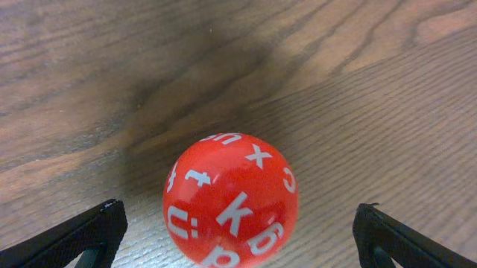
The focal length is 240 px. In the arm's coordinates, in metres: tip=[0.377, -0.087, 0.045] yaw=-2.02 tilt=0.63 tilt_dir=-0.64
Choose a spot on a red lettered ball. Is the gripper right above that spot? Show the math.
Red lettered ball: at (231, 205)
Going straight down, the gripper lands at: (235, 221)
Gap right in the image ≈ -0.003 m
Gap up in the image ≈ 0.008 m
Image right, in the arm's axes = (cos(yaw), sin(yaw)) = (cos(-2.02), sin(-2.02)) = (-0.434, -0.901)
Image up, in the arm's axes = (-sin(yaw), cos(yaw)) = (0.901, -0.434)
Move = gap right * image right + gap up * image up = -0.003 * (-0.434, -0.901) + 0.008 * (0.901, -0.434) = (0.009, -0.001) m
Target = tip + move = (0.377, -0.087) + (0.009, -0.001) = (0.386, -0.088) m
Length of the move = sqrt(0.009^2 + (-0.001)^2) = 0.009 m
Lined up (within 0.02 m)? 0.009 < 0.02, so yes
